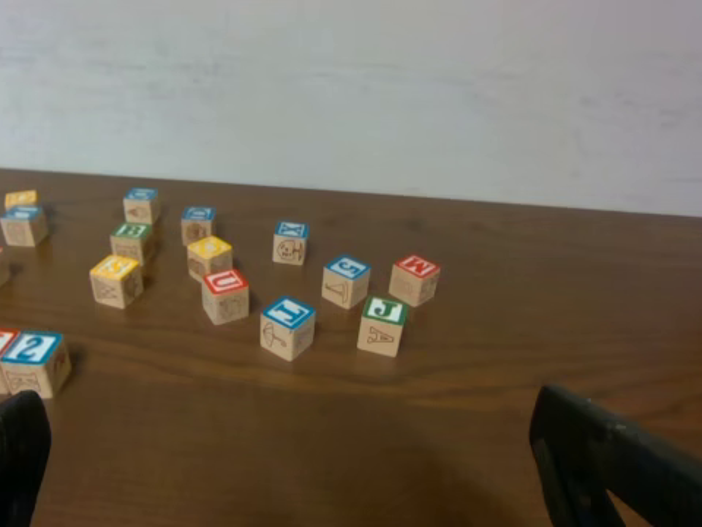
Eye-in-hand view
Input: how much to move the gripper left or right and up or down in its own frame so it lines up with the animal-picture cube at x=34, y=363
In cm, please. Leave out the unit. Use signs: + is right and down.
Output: (-15.4, 10.8)
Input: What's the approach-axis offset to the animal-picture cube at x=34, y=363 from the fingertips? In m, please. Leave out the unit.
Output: 0.167
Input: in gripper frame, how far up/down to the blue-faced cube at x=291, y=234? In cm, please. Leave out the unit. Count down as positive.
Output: 9.2
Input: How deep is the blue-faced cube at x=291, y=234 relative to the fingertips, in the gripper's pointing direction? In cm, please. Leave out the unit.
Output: 34.6
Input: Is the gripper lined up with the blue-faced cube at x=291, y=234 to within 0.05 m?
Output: Nope.
